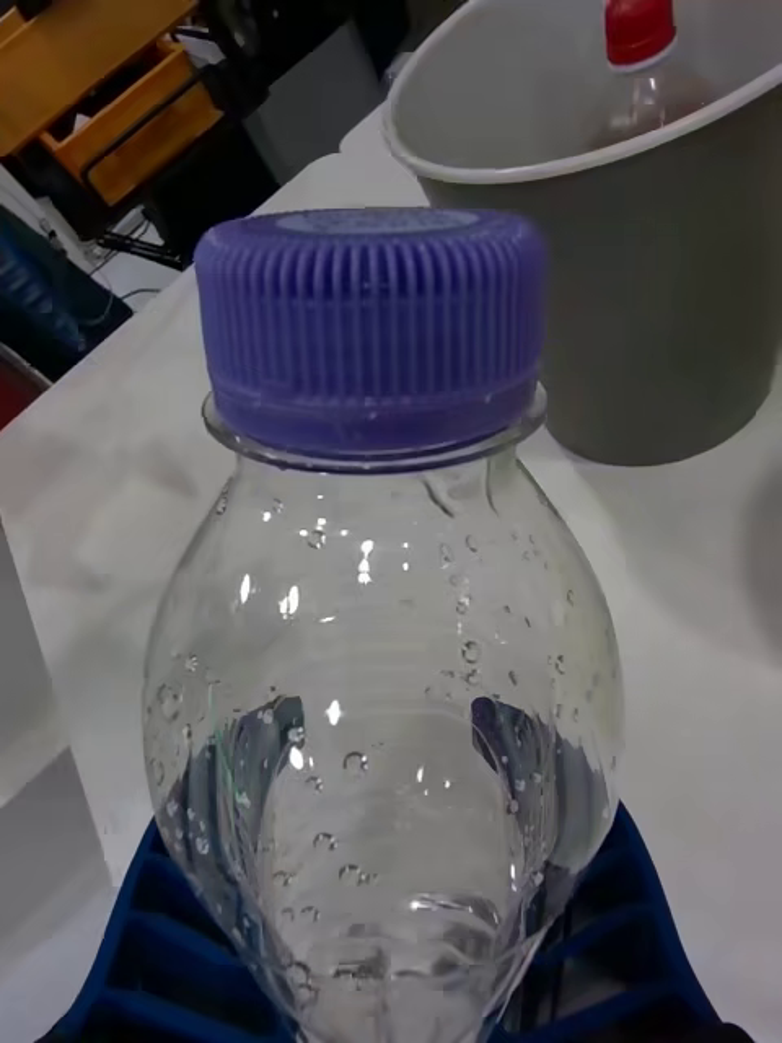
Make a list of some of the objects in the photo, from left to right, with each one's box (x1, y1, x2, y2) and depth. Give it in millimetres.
orange drawer cabinet: [39, 41, 220, 205]; 1079 mm
gray bin: [386, 0, 782, 464]; 300 mm
bottle with red cap: [593, 0, 712, 147]; 318 mm

